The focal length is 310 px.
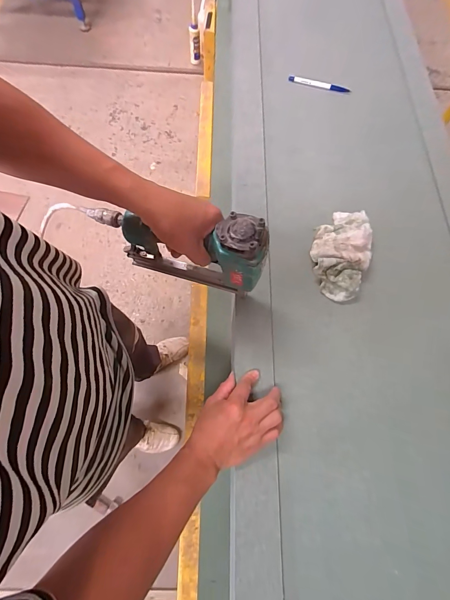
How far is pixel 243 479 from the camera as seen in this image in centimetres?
42.7

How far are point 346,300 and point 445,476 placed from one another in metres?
0.28

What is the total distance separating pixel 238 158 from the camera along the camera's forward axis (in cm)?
64.5

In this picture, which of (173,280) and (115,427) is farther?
(173,280)

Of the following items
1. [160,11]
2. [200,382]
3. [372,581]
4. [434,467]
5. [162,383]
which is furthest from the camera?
[160,11]

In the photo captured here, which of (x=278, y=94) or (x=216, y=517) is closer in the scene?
(x=216, y=517)

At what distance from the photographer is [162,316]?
1.32 metres

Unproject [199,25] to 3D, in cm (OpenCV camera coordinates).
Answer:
(-14.7, -159.2, 179.9)

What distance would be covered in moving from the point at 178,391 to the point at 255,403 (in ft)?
2.73

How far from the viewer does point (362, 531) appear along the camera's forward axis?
415 millimetres

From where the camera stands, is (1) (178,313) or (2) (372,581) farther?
(1) (178,313)

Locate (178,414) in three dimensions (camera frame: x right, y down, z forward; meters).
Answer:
(-0.177, 0.431, 1.170)

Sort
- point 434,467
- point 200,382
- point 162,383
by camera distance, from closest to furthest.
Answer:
1. point 434,467
2. point 200,382
3. point 162,383

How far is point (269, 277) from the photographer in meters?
0.55

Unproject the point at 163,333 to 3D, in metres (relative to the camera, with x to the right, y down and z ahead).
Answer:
(-0.258, 0.142, 1.296)

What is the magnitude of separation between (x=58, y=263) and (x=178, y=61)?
210.8cm

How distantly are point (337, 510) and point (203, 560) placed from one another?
0.877ft

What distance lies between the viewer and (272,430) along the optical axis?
42.1 cm

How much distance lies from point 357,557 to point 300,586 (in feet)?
0.27

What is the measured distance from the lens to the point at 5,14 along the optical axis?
194.8 cm

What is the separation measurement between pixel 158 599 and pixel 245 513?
2.898ft

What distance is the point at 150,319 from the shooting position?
131.7 cm

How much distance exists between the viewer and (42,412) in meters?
0.24
